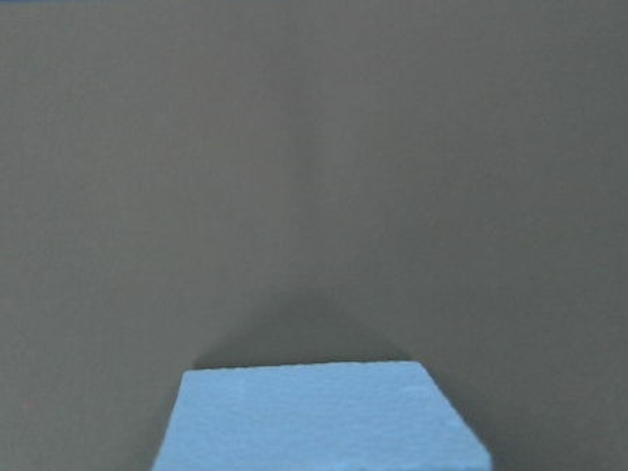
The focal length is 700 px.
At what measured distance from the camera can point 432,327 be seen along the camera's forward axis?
0.167 m

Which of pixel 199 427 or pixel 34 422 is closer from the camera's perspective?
pixel 199 427

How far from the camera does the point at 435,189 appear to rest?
166mm

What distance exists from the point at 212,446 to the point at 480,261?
0.284 feet

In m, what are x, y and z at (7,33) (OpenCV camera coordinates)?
(-0.072, -0.048, 0.164)

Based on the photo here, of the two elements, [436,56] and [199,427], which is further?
[436,56]

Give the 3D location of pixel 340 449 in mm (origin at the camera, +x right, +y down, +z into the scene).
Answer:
(4, 32, 104)

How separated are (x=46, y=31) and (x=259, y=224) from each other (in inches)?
2.68

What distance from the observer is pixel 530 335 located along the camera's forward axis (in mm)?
168

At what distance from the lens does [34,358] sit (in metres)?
0.165

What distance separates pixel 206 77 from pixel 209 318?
0.187ft

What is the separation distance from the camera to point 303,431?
11.2cm

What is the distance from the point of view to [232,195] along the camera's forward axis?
6.47 inches

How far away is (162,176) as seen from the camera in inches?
6.47

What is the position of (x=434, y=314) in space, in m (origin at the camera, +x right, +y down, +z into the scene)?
(0.029, 0.019, 0.167)

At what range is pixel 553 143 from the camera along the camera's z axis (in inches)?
6.60

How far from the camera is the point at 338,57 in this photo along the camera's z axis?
0.541 feet

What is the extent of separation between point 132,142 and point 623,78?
0.120m

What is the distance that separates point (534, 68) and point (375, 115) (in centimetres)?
4.1

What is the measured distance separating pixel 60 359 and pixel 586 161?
0.442 feet
